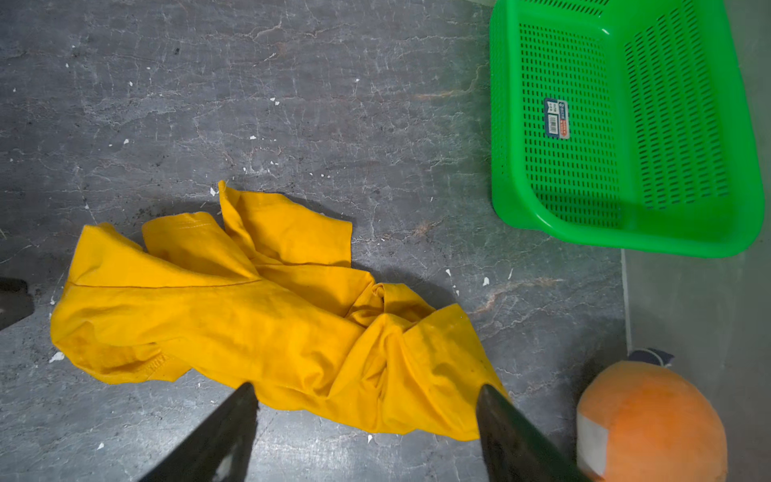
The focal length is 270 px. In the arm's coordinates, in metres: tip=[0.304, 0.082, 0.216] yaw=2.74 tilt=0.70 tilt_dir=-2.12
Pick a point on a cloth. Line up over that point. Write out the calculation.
Cloth: at (250, 302)
Going straight down, the gripper lands at: (354, 342)
Offset right in the image ~ -0.095 m
Offset up in the image ~ 0.032 m
Image right, in the arm's axes = (cos(yaw), sin(yaw)) = (cos(2.74), sin(2.74)) = (-0.920, 0.391)
Image up, in the arm's axes = (-sin(yaw), cos(yaw)) = (-0.391, -0.920)
Move = offset right * image right + offset up * image up = -0.095 * (-0.920, 0.391) + 0.032 * (-0.391, -0.920) = (0.075, -0.067) m
Target = tip + move = (0.304, 0.082) + (0.075, -0.067) = (0.379, 0.015) m
Length of the move = sqrt(0.075**2 + (-0.067)**2) = 0.101 m
Already lined up (within 0.02 m)? 0.101 >= 0.02, so no
